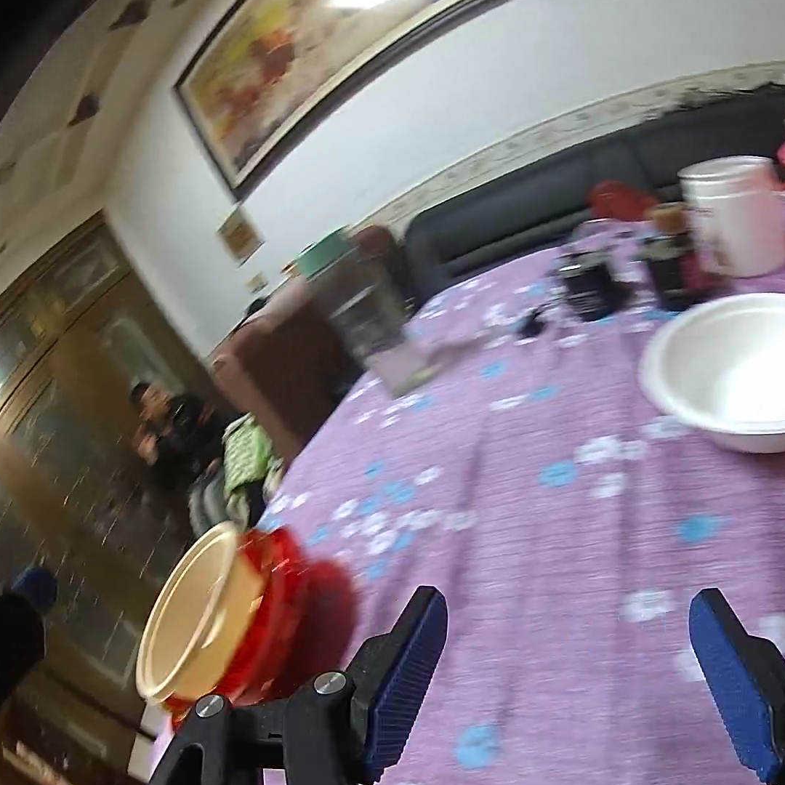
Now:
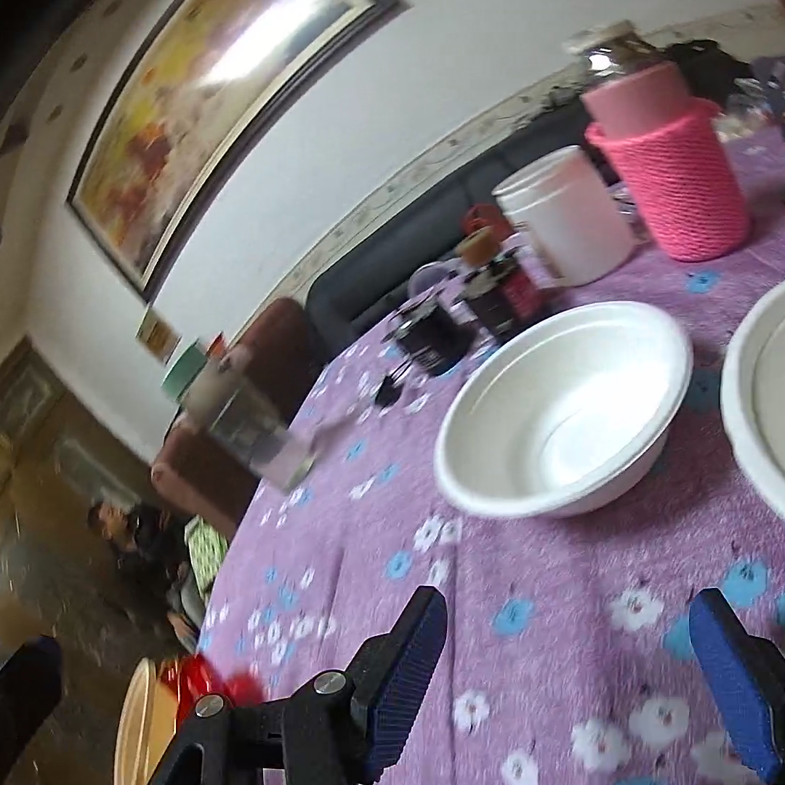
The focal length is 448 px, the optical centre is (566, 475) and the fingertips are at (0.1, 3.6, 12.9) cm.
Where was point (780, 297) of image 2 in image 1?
out of view
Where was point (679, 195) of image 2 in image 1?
out of view
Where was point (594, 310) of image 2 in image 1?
out of view
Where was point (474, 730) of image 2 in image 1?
[650, 623]
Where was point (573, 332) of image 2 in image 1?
[766, 312]
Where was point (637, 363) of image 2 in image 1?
out of view
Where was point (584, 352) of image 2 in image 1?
[772, 330]
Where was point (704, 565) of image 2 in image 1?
out of view
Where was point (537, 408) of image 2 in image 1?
[726, 365]
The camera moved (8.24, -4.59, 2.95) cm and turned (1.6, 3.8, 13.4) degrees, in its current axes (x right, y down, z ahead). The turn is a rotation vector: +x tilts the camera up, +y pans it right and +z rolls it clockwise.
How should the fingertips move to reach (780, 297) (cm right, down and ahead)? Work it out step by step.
In image 1: out of view, so can't triangulate
Depth ≈ 14.8 cm
Right of the camera ≈ 8.2 cm
Down from the camera ≈ -6.8 cm
From the fingertips = (right, down, depth) − fingertips = (8.2, -6.8, 14.8) − (0.1, 3.6, 12.9) = (8.1, -10.4, 1.9) cm
Between the fingers? no
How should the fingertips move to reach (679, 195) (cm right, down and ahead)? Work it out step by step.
In image 1: out of view, so can't triangulate
Depth ≈ 24.7 cm
Right of the camera ≈ 7.5 cm
Down from the camera ≈ -18.5 cm
From the fingertips = (right, down, depth) − fingertips = (7.5, -18.5, 24.7) − (0.1, 3.6, 12.9) = (7.4, -22.1, 11.8) cm
Between the fingers? no
